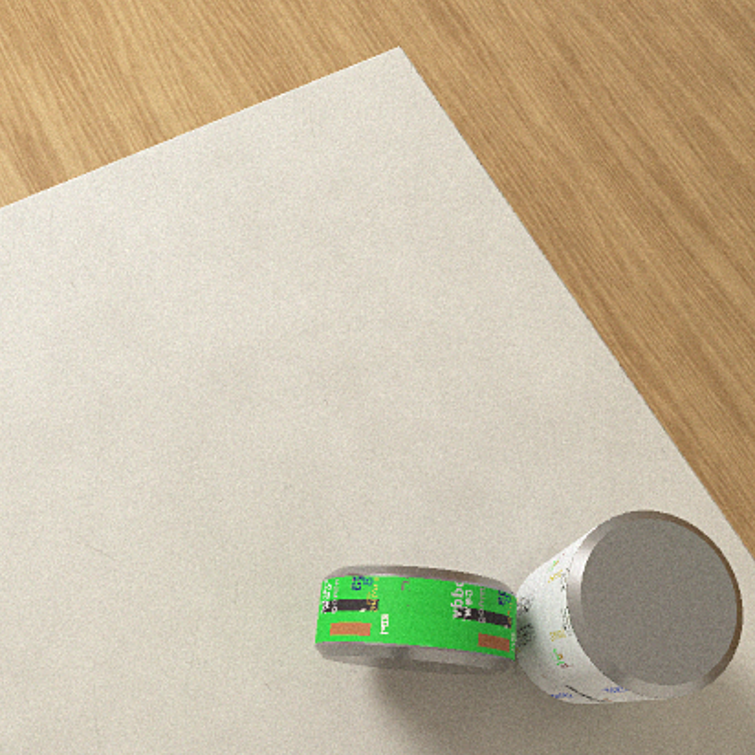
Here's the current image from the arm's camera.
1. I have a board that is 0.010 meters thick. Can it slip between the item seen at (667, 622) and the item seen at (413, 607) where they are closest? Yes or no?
no
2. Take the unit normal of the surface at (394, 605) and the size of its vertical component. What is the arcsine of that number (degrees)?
73 degrees
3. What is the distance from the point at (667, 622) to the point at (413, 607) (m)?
0.096 meters
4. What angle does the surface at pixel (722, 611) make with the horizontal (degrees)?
0 degrees
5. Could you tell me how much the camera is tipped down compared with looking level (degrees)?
70 degrees
